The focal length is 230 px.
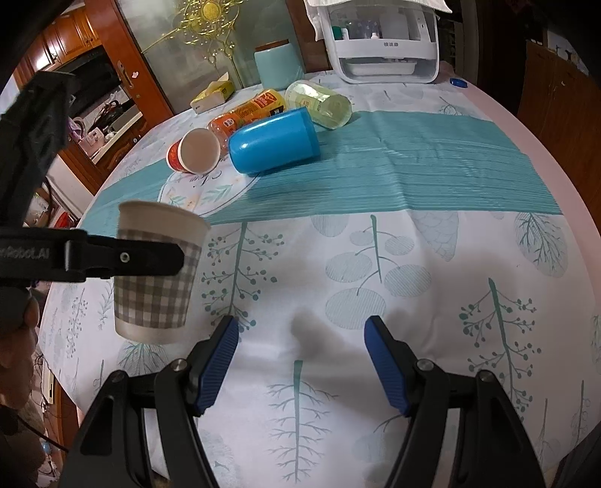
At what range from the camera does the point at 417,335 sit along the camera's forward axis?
13.8 cm

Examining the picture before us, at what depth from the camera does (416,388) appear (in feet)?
0.216

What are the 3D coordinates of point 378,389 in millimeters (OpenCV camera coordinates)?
(50, 85, 126)

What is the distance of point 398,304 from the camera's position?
0.153m

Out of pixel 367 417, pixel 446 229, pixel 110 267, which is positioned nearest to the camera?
pixel 110 267

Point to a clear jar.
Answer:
(319, 103)

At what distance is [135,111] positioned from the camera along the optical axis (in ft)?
3.864

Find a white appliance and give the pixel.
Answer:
[379,41]

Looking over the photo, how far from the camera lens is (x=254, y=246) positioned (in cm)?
21.1

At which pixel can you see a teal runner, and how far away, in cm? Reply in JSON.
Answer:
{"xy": [413, 169], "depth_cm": 21.8}

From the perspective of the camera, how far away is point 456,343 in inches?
4.98

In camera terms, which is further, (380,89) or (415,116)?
(380,89)

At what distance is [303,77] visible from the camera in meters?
0.450

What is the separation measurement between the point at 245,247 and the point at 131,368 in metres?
0.180

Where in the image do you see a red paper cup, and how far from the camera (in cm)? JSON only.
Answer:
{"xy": [194, 152], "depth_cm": 27.5}

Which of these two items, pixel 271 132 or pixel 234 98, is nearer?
pixel 271 132

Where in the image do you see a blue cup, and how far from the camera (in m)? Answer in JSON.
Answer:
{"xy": [274, 141], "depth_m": 0.226}

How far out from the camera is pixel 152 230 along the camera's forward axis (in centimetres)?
11.3

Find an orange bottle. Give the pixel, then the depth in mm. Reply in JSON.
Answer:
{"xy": [248, 113], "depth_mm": 289}

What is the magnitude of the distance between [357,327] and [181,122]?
0.715m

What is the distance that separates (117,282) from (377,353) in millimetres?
150

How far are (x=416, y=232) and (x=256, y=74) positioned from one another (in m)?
0.732

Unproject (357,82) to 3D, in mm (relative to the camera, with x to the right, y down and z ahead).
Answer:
(124, -392, 388)
